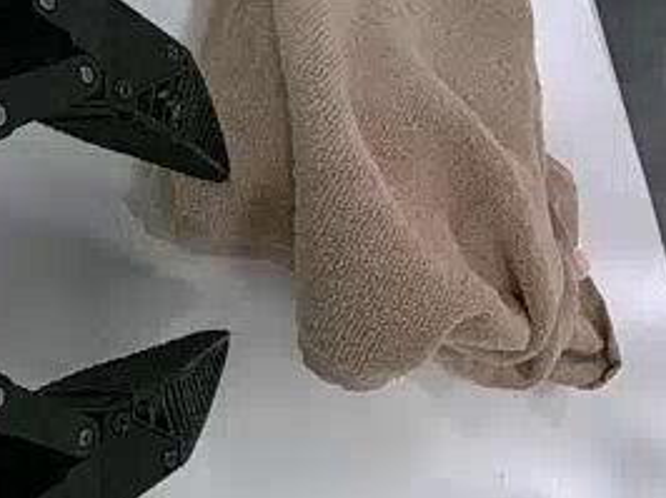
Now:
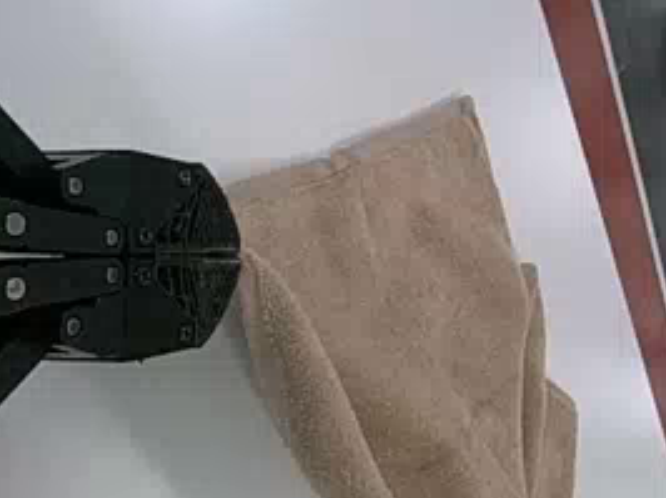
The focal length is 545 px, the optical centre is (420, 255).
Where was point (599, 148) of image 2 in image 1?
hidden
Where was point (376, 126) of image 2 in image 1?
out of view
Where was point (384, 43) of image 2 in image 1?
out of view
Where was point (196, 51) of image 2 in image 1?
out of view
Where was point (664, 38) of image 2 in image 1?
out of view
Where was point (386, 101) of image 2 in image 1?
out of view
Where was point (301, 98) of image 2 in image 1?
out of view
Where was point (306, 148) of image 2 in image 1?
out of view
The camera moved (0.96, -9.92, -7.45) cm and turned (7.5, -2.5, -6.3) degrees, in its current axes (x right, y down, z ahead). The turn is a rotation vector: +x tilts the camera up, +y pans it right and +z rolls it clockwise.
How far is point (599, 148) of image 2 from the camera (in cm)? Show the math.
Same point in image 1: hidden, so can't triangulate
Depth ≈ 269.6 cm
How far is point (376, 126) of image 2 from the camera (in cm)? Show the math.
Same point in image 1: out of view, so can't triangulate
Depth ≈ 35.8 cm
